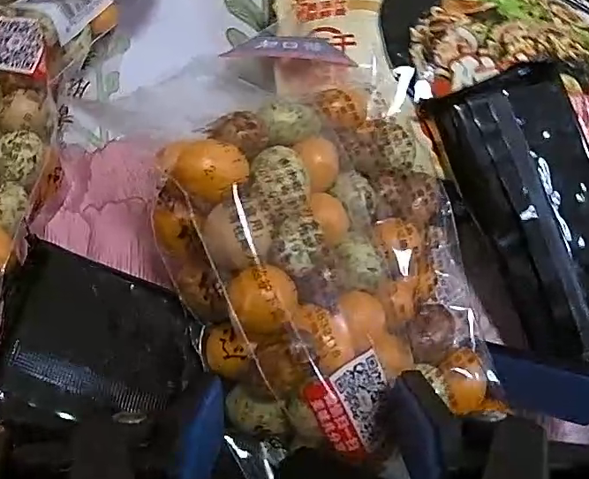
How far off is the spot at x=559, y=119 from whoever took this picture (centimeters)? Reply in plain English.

21.8 centimeters from the camera.

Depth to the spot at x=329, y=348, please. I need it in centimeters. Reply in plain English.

Around 15.6 centimeters.

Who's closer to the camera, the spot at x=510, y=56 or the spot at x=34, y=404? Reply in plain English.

Going with the spot at x=34, y=404.

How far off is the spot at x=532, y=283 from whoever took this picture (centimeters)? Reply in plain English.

It's about 21.5 centimeters away.

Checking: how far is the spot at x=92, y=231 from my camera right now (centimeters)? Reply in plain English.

It's roughly 19.7 centimeters from the lens.

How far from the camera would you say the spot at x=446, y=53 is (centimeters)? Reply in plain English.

Maybe 22.6 centimeters.

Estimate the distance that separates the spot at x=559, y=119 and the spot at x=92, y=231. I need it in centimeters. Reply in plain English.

My estimate is 16.2 centimeters.

